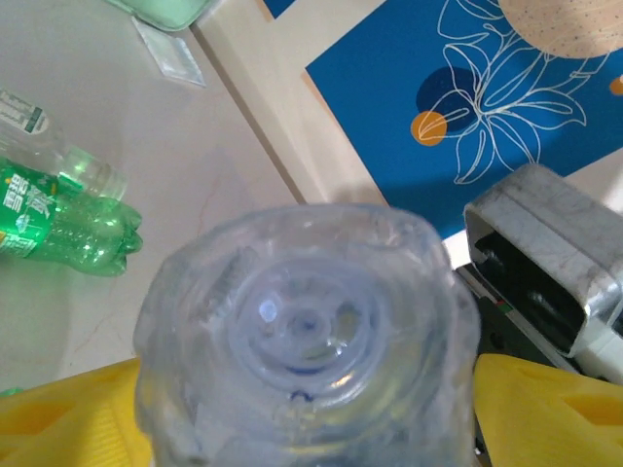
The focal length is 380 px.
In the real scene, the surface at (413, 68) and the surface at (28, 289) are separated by 64.2 cm, point to point.
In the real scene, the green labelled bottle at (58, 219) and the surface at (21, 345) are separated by 8.7 cm, point to point.
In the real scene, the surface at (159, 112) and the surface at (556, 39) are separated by 60.3 cm, point to point.
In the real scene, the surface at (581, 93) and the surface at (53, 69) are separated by 71.7 cm, point to point.
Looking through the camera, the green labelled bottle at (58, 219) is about 25.8 cm away.
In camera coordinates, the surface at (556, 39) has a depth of 58.7 cm.
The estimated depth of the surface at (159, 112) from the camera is 50.4 cm.
